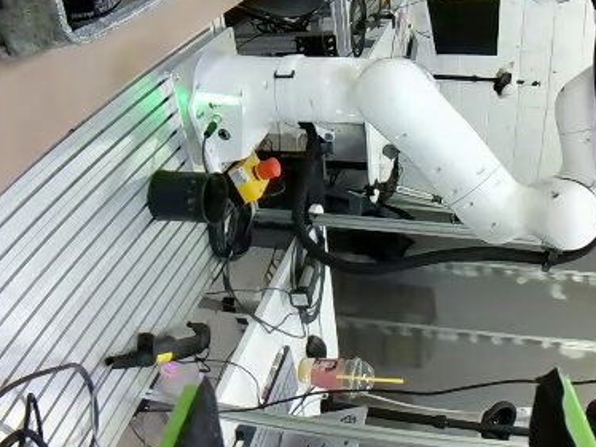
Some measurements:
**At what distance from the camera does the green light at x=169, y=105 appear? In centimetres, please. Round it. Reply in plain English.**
Roughly 90 cm.

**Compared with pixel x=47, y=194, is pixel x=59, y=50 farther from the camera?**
no

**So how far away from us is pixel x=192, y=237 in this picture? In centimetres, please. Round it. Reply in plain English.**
Maybe 103 cm.

